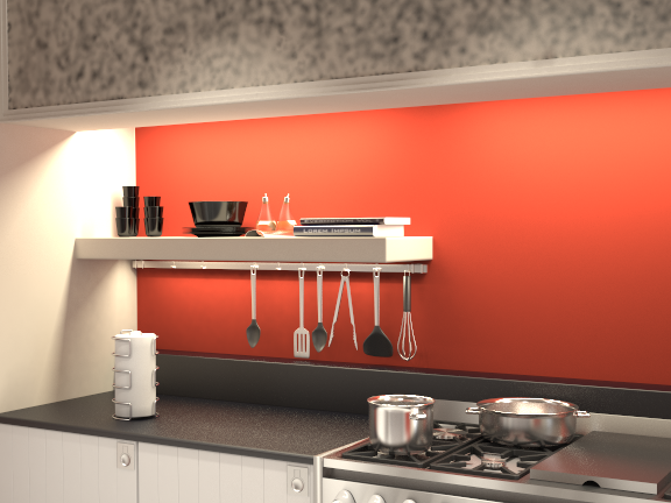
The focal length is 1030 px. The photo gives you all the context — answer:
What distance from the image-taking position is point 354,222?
3.53 m

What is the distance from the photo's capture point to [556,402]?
332 cm

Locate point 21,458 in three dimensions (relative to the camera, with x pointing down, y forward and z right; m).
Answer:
(0.73, 3.60, -1.11)

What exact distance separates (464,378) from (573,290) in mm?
468

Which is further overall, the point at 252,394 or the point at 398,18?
the point at 252,394

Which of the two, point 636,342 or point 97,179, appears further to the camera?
point 97,179

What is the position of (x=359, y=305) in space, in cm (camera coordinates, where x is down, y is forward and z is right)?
(20, 386, 9)

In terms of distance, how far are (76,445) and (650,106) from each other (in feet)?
7.20

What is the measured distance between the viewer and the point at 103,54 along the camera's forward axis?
346 cm

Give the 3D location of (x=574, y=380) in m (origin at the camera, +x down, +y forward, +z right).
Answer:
(0.42, 3.43, 0.79)

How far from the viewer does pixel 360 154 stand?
12.6ft

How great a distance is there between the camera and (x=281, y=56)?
312cm

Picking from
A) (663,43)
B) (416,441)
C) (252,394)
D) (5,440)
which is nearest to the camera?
(663,43)

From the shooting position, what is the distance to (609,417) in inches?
129

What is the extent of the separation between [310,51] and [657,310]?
1375 millimetres

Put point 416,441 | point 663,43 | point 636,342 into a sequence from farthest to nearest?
point 636,342 → point 416,441 → point 663,43

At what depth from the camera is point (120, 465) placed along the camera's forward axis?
3.38 meters

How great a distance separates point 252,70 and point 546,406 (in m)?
1.42

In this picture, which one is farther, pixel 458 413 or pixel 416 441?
pixel 458 413

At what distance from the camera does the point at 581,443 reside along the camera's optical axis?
10.1 ft

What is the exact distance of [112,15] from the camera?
11.3ft

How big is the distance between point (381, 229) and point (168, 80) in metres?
0.86

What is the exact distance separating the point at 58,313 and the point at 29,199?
464 mm
